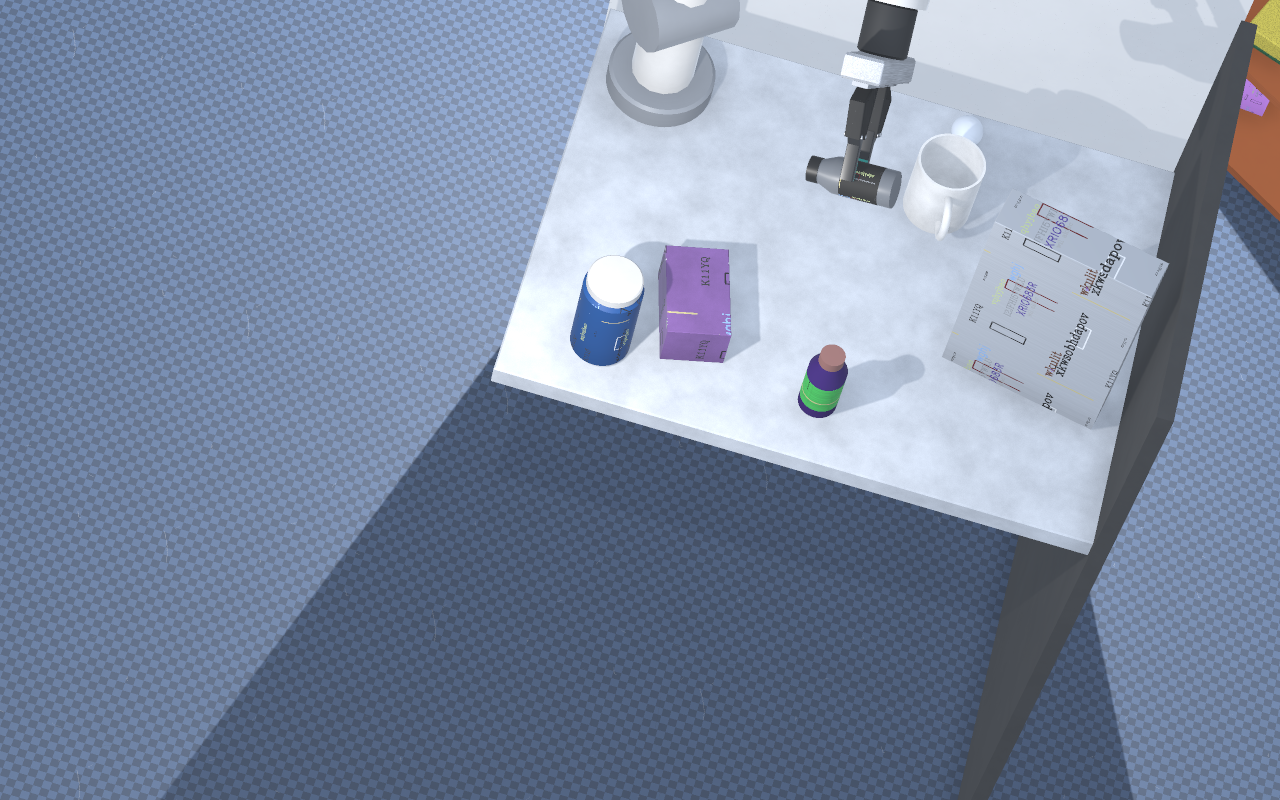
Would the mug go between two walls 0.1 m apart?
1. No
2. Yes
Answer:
2.
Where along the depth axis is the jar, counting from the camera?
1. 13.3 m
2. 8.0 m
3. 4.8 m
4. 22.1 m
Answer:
3.
